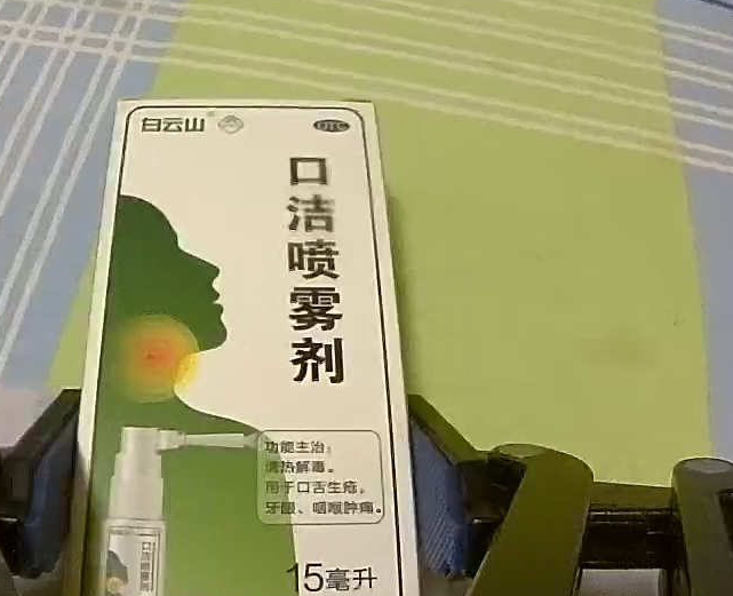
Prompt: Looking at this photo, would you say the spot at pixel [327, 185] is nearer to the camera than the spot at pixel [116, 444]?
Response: nope

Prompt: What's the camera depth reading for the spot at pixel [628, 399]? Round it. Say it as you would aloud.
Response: nineteen centimetres

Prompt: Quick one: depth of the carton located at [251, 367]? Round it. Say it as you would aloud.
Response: thirteen centimetres

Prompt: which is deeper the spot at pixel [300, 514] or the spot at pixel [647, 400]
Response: the spot at pixel [647, 400]

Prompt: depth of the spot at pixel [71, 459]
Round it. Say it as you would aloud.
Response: twelve centimetres

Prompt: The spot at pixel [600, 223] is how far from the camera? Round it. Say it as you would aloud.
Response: twenty-one centimetres

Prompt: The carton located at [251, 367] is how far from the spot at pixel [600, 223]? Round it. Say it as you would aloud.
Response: twelve centimetres

